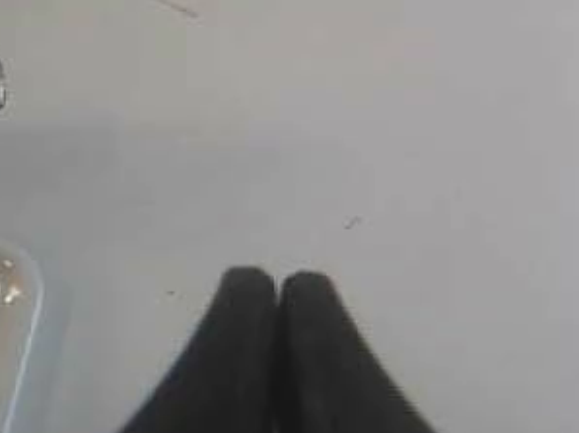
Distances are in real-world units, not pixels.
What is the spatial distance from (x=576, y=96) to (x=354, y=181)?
0.10 meters

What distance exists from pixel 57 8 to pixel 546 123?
0.830 ft

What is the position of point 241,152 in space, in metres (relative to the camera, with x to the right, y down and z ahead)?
(-0.019, -0.025, 0.378)

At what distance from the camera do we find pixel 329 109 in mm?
390

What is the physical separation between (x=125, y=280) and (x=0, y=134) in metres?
0.11

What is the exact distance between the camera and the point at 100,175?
14.83 inches

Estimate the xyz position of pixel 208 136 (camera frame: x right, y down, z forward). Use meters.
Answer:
(-0.033, -0.032, 0.387)

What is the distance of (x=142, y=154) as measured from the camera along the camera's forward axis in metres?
0.38

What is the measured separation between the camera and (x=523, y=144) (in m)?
0.36

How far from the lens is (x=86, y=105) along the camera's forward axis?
1.357ft

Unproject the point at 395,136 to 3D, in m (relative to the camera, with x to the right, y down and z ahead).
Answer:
(0.041, -0.031, 0.373)

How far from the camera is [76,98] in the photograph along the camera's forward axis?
1.375 ft

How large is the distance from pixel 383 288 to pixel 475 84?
0.12 metres

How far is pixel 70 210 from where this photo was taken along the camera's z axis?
364 mm

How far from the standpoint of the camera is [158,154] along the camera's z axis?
0.38 metres

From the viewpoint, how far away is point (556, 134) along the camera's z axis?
363 mm

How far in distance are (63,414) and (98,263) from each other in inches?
2.40
